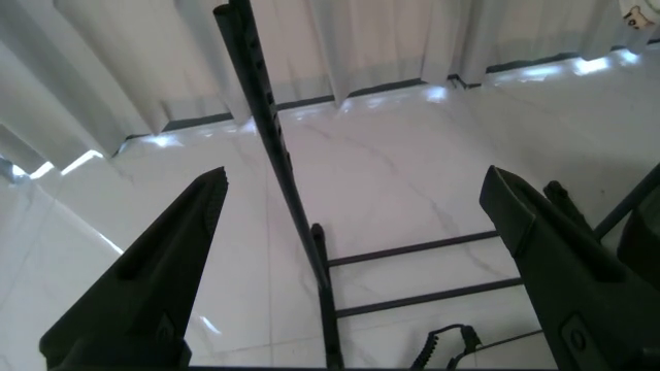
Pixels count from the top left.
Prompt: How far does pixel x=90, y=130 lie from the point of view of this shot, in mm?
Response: 1195 millimetres

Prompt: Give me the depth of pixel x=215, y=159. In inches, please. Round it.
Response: 48 inches

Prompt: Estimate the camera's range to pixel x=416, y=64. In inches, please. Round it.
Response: 52 inches

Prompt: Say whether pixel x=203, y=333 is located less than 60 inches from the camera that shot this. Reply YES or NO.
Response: YES

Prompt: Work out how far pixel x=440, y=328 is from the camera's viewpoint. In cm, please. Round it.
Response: 79 centimetres

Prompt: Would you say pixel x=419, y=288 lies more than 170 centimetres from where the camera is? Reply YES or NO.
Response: NO

